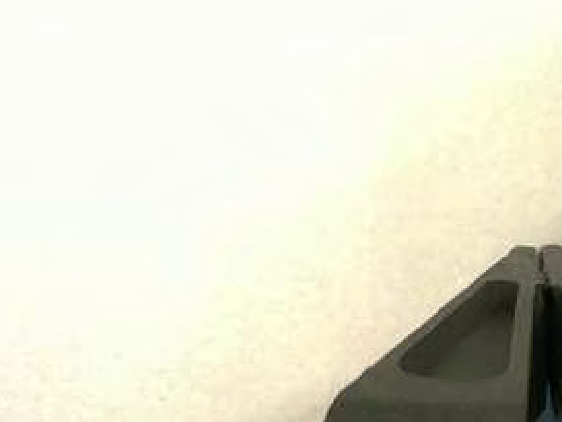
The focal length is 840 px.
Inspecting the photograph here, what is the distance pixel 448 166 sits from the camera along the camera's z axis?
10.36 inches

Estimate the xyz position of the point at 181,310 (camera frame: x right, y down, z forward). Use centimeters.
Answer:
(-2.7, 2.8, 26.0)

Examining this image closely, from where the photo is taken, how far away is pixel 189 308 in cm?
26.0

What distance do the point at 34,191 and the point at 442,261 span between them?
4.95 inches

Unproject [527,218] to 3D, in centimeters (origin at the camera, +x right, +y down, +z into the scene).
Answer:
(7.6, 0.3, 25.3)

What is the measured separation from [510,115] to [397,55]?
43 mm

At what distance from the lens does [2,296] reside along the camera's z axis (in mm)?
270

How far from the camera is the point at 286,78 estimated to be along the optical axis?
11.07 inches

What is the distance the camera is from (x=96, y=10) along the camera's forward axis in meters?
0.300

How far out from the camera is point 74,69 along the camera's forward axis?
0.962ft

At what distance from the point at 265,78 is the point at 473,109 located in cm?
6.9

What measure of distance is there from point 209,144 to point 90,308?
0.059 metres

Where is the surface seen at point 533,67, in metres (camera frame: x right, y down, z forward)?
(0.084, -0.048, 0.270)

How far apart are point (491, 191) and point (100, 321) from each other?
12.0cm

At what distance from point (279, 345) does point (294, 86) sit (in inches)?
3.30

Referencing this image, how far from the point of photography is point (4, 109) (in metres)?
0.291

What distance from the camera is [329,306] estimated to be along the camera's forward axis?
254mm

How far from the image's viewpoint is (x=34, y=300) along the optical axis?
268mm
